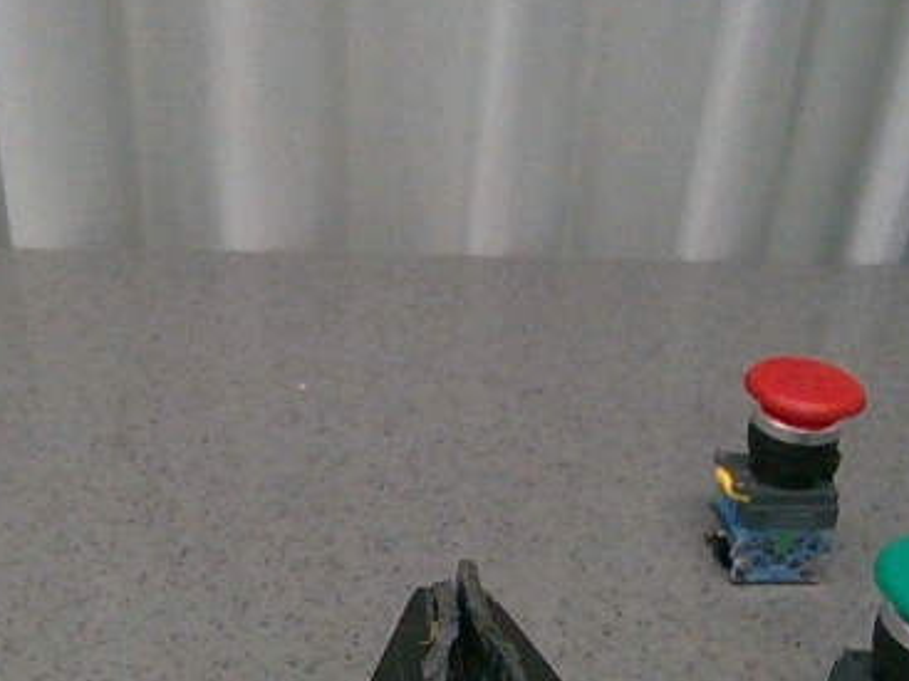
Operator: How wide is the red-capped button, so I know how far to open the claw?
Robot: My estimate is 37 mm.
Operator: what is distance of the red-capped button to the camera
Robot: Close to 325 mm.
